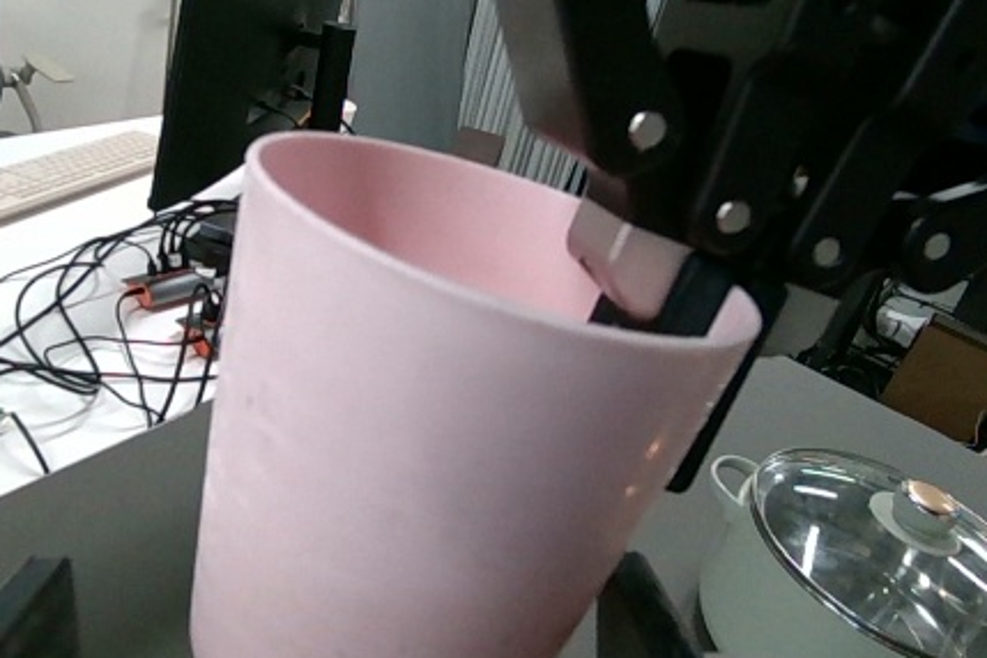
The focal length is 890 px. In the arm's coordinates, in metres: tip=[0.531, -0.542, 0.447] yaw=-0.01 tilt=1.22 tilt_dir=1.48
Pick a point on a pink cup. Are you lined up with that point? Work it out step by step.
Pink cup: pixel (440, 454)
Going straight down, the gripper lands at: (338, 610)
Error right in the picture ~ 0.003 m
Error up in the picture ~ -0.033 m, ignoring height (the point only appears above the landing spot because of the viewpoint)
Picture right, in the arm's axes = (cos(yaw), sin(yaw)) = (cos(-0.01), sin(-0.01)) = (1.000, -0.010)
Picture up, in the arm's axes = (-sin(yaw), cos(yaw)) = (0.010, 1.000)
Move = error right * picture right + error up * picture up = 0.003 * (1.000, -0.010) + (-0.033) * (0.010, 1.000) = (0.003, -0.033) m
New position = tip + move = (0.531, -0.542) + (0.003, -0.033) = (0.534, -0.575) m
Length of the move = sqrt(0.003**2 + (-0.033)**2) = 0.033 m
Lined up (within 0.02 m)? 0.033 >= 0.02, so no
